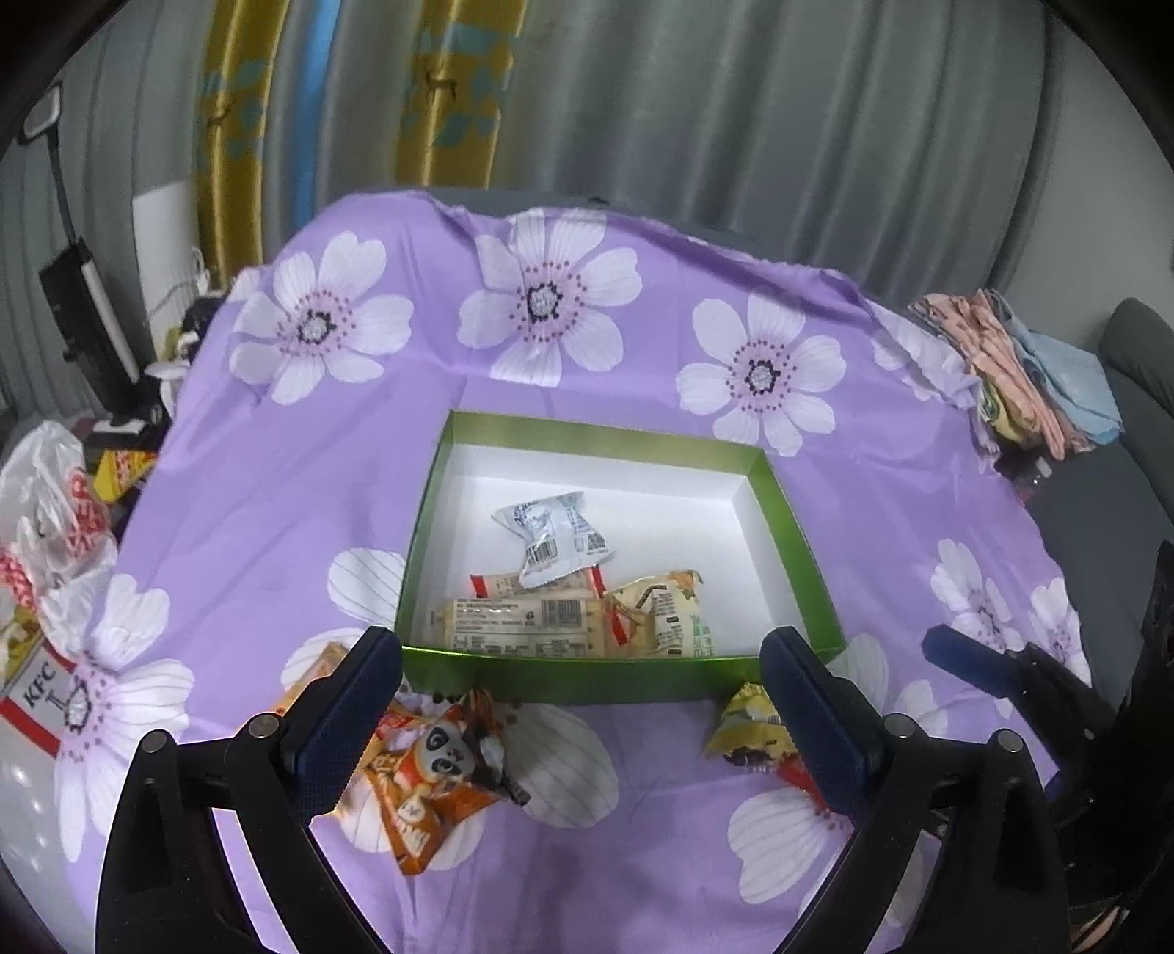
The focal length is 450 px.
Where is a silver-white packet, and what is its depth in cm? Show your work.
Position in the image: (555, 539)
Endpoints: (539, 499), (568, 575)
Size in the image = sqrt((568 - 539)^2 + (575 - 499)^2) = 81 px
Real size: about 5.7 cm
Distance from the camera = focal length * real size / size in the image = 450 * 5.7 / 81 = 31.7 cm
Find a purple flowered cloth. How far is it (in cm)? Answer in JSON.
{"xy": [587, 353], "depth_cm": 53.6}
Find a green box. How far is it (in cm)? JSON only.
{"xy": [610, 679], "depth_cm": 23.4}
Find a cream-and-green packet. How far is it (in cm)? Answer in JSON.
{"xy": [673, 616], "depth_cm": 27.7}
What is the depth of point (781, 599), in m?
0.324
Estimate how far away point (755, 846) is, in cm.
20.2
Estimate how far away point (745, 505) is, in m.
0.396
